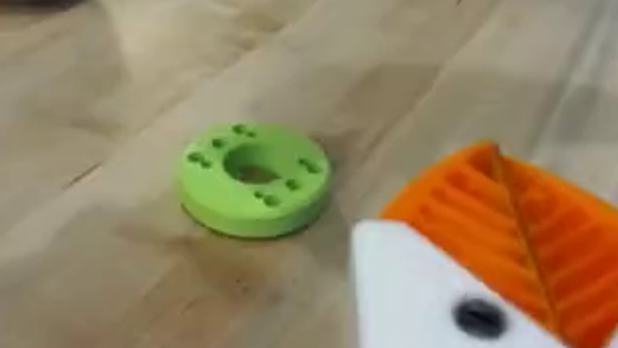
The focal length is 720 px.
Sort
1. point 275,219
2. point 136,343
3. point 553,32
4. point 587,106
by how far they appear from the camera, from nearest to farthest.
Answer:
1. point 136,343
2. point 275,219
3. point 587,106
4. point 553,32

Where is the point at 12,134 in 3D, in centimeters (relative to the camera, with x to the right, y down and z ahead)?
(-18.9, -2.6, 46.4)

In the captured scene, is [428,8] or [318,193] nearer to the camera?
[318,193]

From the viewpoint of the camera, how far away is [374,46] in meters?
0.58

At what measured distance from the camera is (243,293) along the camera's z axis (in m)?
0.37

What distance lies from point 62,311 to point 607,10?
1.794 feet

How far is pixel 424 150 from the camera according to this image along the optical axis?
47.7 cm

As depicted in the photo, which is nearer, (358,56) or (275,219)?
(275,219)

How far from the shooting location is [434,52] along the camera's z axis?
582 mm

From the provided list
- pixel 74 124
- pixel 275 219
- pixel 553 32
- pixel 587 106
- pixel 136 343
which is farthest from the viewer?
pixel 553 32

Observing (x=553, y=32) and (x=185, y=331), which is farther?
(x=553, y=32)

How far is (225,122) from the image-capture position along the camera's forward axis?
0.49 metres

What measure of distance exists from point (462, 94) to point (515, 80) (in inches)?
2.06

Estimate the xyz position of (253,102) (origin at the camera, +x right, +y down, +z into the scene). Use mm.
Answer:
(-39, -51, 509)

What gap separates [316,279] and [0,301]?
6.19 inches

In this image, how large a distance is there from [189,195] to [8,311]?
10.7cm

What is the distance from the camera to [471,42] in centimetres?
59.8

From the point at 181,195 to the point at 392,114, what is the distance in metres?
0.17

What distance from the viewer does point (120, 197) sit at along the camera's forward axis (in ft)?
1.39

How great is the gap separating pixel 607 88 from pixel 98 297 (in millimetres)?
405

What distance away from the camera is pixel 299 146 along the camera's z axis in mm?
438

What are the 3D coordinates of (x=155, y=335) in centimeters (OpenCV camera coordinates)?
(-7.3, 7.7, 35.1)

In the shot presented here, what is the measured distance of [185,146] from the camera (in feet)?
1.53
